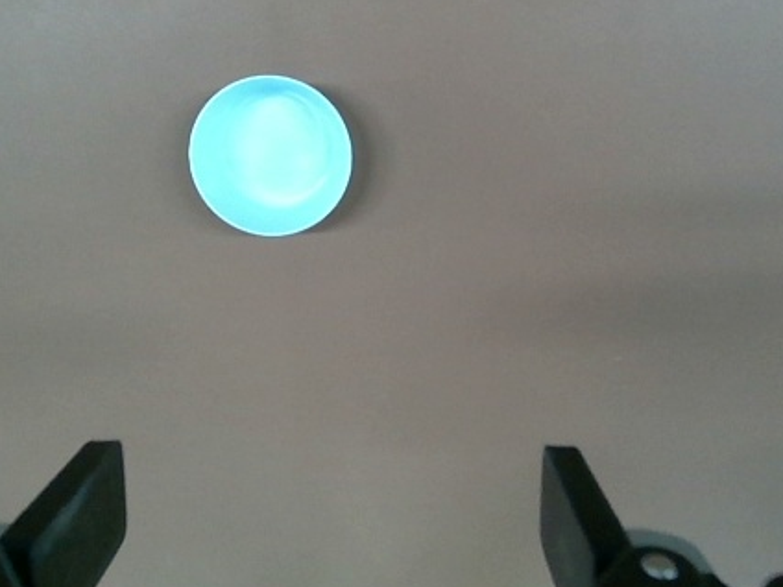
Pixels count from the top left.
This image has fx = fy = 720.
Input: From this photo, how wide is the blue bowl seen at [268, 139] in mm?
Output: About 122 millimeters
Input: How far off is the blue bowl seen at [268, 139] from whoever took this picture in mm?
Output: About 560 millimeters
